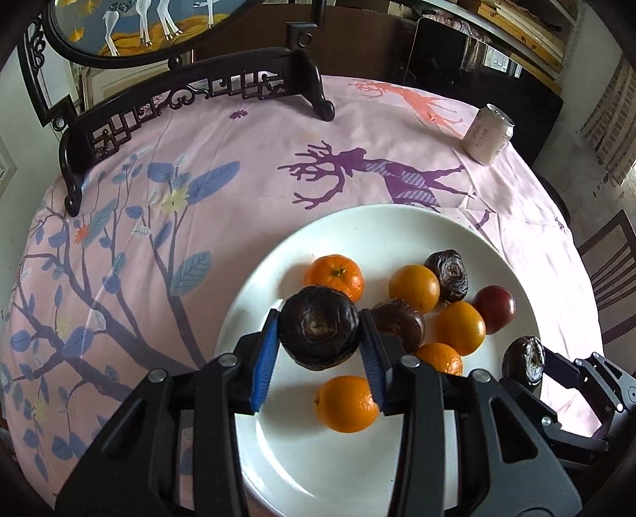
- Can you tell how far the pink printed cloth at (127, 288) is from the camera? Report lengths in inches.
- Its depth is about 6.3 inches.
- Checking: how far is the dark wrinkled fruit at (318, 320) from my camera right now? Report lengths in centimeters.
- Roughly 10.7 centimeters.
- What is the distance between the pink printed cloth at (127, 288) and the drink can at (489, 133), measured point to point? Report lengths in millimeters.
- Somewhere around 471 millimeters.
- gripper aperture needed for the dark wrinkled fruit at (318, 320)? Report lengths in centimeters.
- About 3.6 centimeters.
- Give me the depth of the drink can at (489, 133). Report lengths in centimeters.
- That's 26.1 centimeters.
